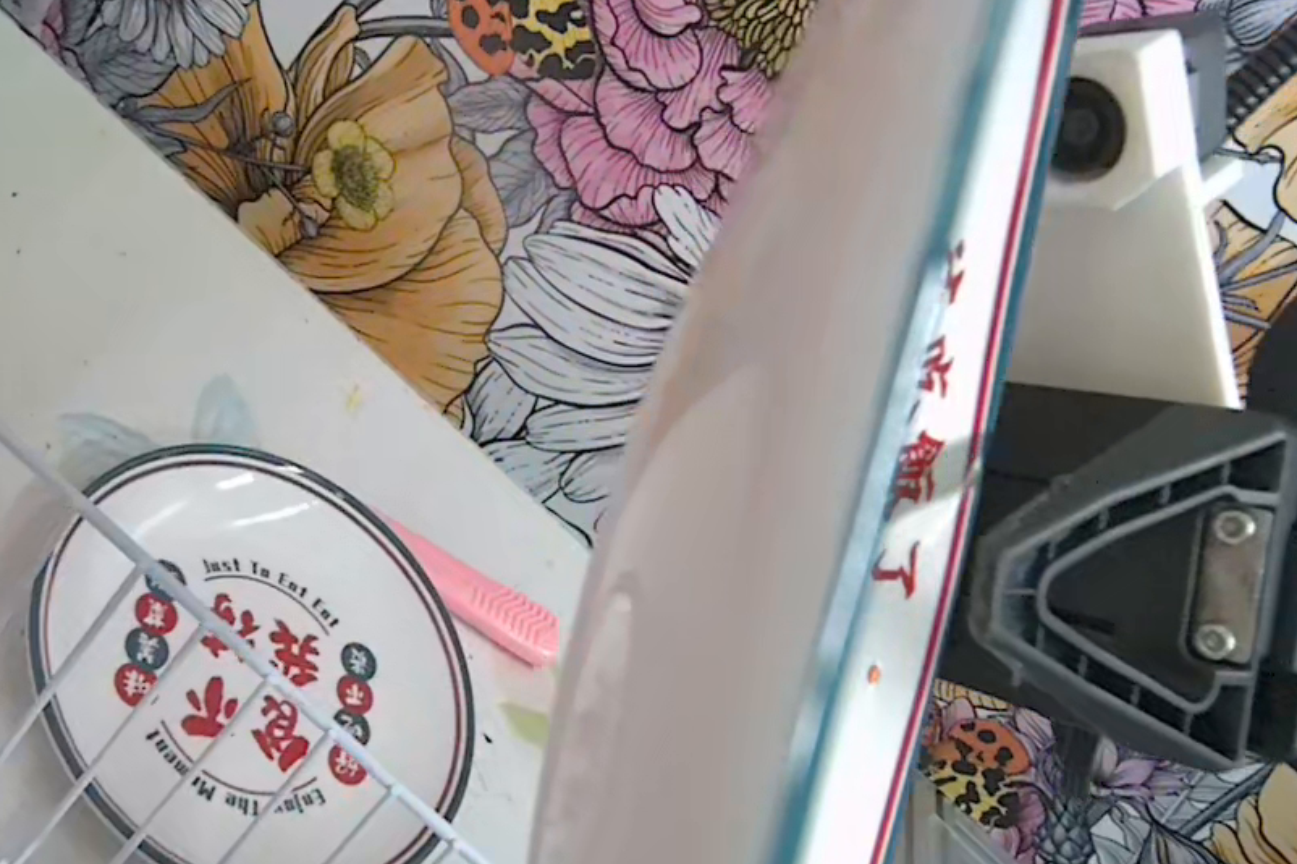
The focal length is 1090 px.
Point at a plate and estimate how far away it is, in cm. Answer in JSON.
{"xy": [201, 772], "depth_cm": 41.8}
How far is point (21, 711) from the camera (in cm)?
39.8
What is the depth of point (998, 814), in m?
0.758
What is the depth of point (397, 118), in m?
0.666
